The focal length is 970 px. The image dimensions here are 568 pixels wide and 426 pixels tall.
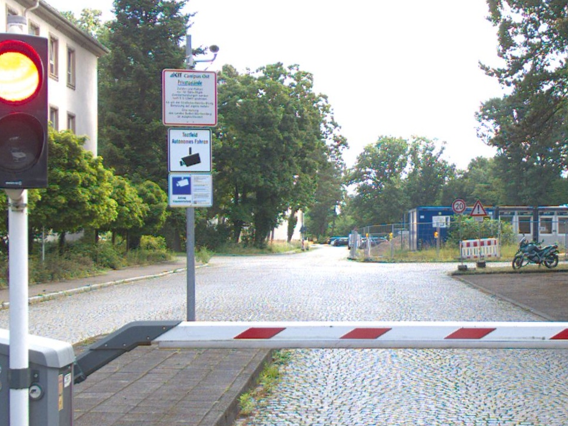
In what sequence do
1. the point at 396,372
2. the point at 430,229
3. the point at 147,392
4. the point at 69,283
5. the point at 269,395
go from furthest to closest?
the point at 430,229 > the point at 69,283 > the point at 396,372 > the point at 269,395 > the point at 147,392

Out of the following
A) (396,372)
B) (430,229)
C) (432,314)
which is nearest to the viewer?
(396,372)

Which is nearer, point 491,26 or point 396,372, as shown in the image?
point 396,372

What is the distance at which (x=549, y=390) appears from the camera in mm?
10085

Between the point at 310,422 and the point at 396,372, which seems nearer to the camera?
the point at 310,422

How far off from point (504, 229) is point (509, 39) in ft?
57.8

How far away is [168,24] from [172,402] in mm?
47939

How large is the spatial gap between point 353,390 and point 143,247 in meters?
40.7

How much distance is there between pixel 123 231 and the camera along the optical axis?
5127 centimetres

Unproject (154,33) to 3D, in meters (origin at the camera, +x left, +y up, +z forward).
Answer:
(7.12, 9.53, 54.86)

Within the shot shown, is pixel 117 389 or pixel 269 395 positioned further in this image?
pixel 269 395

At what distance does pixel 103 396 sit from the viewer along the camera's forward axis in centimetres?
831

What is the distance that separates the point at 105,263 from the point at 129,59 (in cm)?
1429

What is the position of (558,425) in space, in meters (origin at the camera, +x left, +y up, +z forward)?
(-2.32, -1.71, 7.99)

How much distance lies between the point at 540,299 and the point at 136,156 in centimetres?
3297

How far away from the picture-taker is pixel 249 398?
8313 mm

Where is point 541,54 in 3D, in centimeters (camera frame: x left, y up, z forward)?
(-1037, 611, 3833)

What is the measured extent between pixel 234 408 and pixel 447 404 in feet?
7.39

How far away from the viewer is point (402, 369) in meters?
11.6

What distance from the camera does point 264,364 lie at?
1068cm

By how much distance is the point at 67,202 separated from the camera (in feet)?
106

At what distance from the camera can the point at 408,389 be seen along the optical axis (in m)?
10.0

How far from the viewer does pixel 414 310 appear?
2090 centimetres
